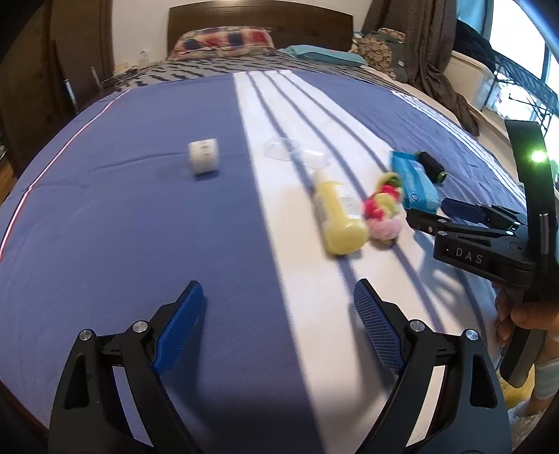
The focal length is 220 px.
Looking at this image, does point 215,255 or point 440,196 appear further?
point 440,196

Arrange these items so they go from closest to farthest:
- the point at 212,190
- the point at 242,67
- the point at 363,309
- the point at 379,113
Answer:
1. the point at 363,309
2. the point at 212,190
3. the point at 379,113
4. the point at 242,67

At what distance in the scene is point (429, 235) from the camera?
16.7 centimetres

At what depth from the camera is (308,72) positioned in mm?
642

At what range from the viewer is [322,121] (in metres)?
0.31

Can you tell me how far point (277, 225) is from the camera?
0.17 m

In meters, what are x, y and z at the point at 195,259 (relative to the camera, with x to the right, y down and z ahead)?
(-0.059, 0.024, 0.140)

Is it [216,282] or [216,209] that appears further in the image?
[216,209]

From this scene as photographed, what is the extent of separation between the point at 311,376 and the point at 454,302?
12.5 cm

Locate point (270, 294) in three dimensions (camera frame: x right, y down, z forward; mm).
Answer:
(-6, 43, 129)

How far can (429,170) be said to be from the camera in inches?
8.98

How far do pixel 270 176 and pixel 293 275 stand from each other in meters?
0.10

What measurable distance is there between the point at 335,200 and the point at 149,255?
0.14m

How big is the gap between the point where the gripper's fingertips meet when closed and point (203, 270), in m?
0.05

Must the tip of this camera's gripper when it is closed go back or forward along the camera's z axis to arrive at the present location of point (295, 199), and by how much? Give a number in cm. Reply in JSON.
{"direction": "forward", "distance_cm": 5.5}

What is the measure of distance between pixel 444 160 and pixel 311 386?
1.294ft

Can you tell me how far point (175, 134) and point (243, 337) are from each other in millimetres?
271

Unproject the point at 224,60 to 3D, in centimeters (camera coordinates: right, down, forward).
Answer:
(-30.3, -89.4, 88.5)

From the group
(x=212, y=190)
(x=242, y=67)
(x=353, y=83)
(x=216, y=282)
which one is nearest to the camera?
(x=216, y=282)

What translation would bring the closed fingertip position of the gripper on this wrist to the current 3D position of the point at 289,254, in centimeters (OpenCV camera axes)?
(0.7, -1.4, 1.8)

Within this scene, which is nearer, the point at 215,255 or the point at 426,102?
the point at 215,255

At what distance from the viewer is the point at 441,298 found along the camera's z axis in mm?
125

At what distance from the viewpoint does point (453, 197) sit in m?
0.21

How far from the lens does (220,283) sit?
131 millimetres

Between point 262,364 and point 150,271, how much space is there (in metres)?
0.10

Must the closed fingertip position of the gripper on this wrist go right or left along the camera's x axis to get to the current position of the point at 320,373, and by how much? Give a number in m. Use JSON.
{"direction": "right", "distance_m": 0.022}

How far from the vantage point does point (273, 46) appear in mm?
981
